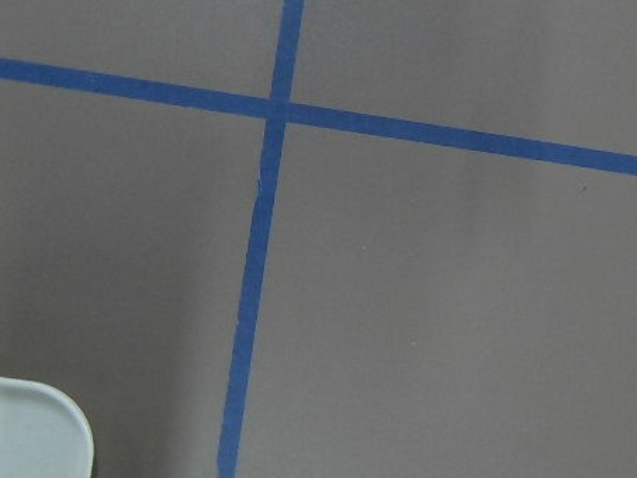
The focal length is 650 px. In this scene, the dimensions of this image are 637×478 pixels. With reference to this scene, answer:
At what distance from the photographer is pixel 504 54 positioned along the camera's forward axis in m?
0.34

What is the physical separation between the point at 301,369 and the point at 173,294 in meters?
0.07

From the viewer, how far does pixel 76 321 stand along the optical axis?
32.6cm

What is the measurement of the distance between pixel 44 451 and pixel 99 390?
3.9cm

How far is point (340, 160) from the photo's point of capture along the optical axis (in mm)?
334

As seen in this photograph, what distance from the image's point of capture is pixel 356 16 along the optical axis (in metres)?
0.34

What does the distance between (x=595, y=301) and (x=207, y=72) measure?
0.767ft

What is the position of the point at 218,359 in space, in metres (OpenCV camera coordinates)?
(-0.051, 0.061, 0.329)

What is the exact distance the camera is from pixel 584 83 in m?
0.34

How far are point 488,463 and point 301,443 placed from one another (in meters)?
0.10

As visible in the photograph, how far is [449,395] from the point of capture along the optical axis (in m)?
0.33

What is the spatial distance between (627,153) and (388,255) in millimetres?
138

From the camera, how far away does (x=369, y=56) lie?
1.099 ft

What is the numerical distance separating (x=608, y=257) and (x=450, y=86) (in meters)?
0.12

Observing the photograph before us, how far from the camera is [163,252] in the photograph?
1.078 ft

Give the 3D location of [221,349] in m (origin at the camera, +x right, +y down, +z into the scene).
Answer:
(-0.049, 0.056, 0.329)

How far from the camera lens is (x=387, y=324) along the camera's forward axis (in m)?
0.33

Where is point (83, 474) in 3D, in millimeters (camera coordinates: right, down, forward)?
(-116, 117, 320)
